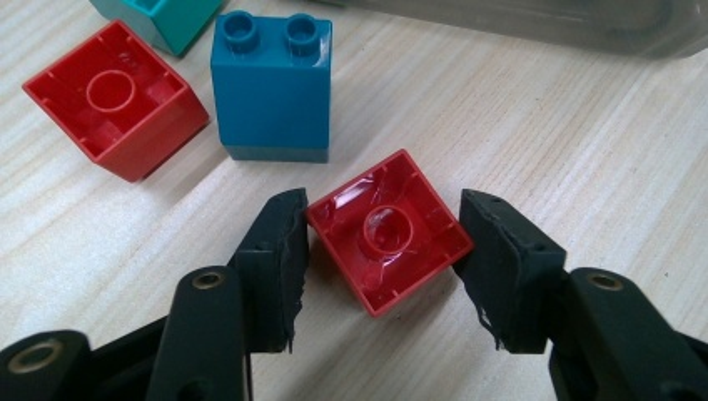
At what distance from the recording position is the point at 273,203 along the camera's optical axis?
89mm

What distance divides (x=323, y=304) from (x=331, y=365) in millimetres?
17

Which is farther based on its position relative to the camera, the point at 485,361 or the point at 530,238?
the point at 485,361

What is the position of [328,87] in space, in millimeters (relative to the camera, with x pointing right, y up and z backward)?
(-7, 31, -98)

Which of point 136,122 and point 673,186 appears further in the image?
point 673,186

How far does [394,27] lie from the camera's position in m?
0.135

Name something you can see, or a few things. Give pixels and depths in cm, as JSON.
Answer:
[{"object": "red brick", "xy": [388, 243], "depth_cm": 8.9}]

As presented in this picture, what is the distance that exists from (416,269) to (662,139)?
0.109 m

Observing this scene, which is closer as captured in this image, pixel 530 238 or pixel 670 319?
pixel 530 238

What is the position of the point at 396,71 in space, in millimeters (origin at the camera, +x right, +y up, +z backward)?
(15, 47, -130)

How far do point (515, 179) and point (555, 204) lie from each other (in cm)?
1.5

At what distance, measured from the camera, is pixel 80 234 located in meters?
0.111

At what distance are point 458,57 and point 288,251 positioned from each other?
0.100 m

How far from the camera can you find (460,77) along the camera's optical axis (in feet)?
0.429

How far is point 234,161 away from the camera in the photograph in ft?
0.389

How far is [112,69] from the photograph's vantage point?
0.352ft

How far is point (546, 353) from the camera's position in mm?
108

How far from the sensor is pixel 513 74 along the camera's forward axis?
0.434ft
